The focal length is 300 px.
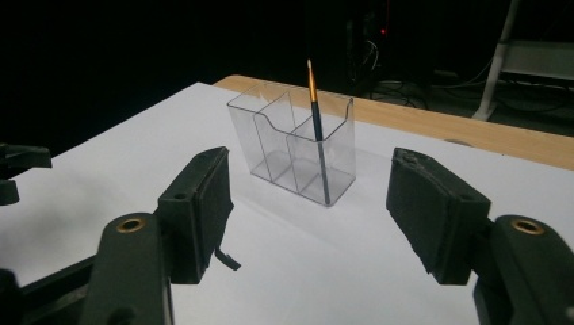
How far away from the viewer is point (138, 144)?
50.5 centimetres

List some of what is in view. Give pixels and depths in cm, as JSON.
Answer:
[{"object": "holder", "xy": [294, 142], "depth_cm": 28.4}, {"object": "brush", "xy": [316, 113], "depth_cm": 30.4}]

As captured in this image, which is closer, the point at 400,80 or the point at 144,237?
the point at 144,237

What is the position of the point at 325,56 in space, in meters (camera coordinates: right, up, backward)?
(0.212, 0.576, -1.595)

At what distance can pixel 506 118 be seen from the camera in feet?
4.936

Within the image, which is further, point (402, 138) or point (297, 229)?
point (402, 138)

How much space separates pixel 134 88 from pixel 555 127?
183.6 centimetres

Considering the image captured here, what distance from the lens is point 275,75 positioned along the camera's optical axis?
1.580 metres

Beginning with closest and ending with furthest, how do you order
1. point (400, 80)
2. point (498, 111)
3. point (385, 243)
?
point (385, 243) → point (498, 111) → point (400, 80)

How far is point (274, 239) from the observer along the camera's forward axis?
29.8 cm

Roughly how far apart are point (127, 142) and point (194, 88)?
207 millimetres

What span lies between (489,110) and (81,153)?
68.79 inches

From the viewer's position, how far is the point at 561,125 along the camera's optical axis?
1400 millimetres

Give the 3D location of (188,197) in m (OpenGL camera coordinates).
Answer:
(-0.024, -0.008, -0.072)

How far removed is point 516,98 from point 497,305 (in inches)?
80.01

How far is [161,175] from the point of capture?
0.421 metres

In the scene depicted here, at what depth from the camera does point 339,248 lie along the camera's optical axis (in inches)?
10.85

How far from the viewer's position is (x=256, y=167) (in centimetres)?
36.6
